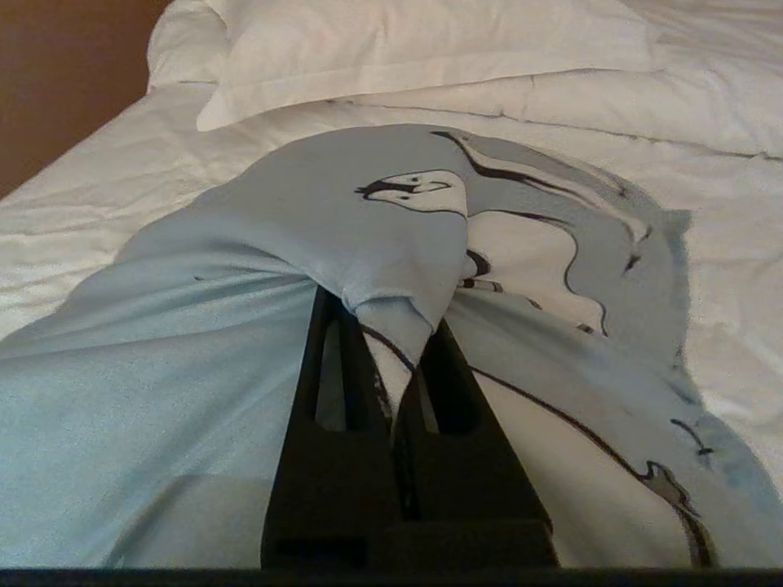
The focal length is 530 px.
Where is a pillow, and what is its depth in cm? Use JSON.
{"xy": [317, 50], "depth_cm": 86.5}
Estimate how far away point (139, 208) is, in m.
0.825
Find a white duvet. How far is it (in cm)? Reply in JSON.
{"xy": [770, 237], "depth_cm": 73.0}
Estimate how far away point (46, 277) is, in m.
0.728
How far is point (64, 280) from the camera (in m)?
0.711
